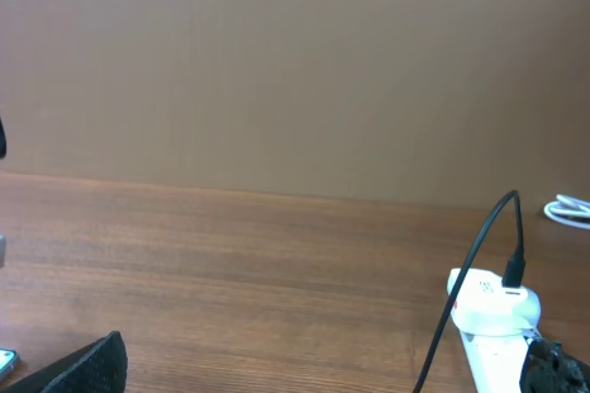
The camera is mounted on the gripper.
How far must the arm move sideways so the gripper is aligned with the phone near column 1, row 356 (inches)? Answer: 9.8 inches to the left
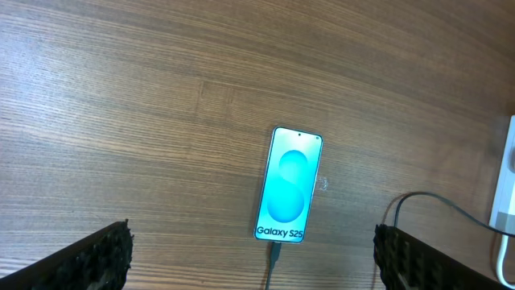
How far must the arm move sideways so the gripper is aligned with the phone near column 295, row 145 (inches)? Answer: 1.9 inches to the right
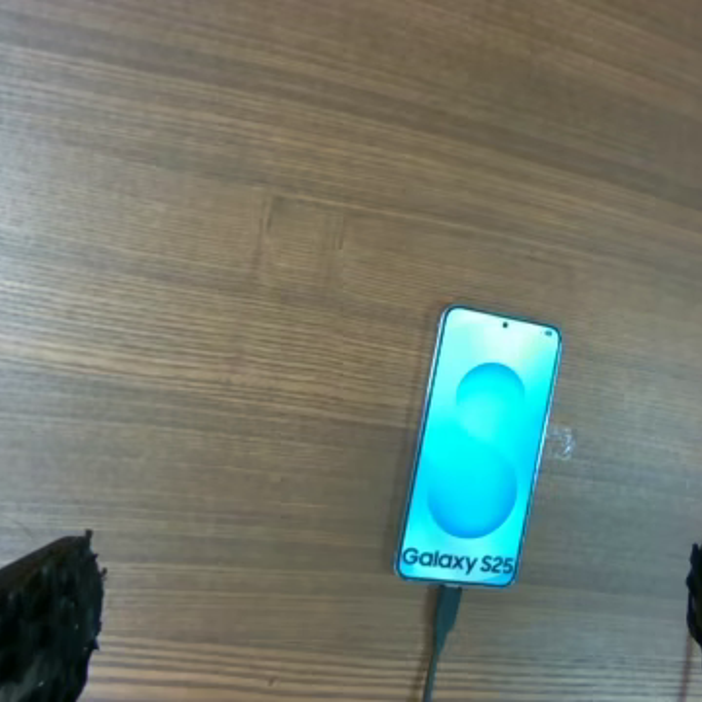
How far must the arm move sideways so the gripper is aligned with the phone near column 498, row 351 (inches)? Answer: 1.9 inches to the right
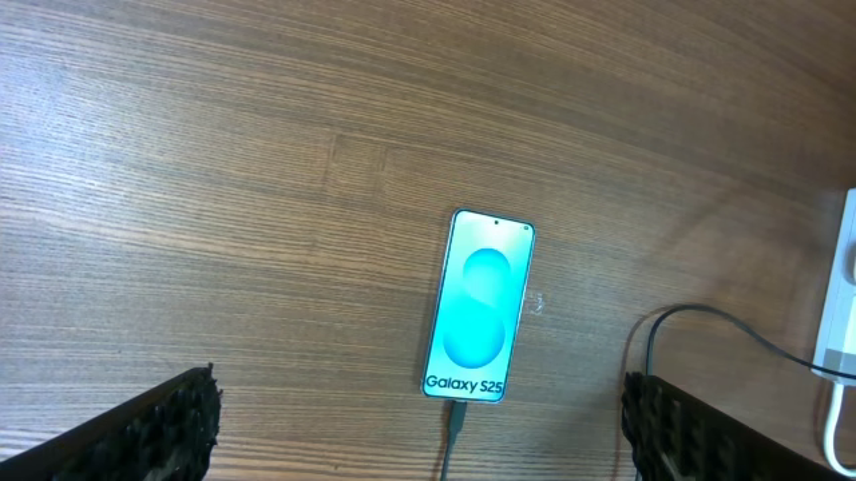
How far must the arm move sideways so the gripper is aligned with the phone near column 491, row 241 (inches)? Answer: 1.9 inches to the right
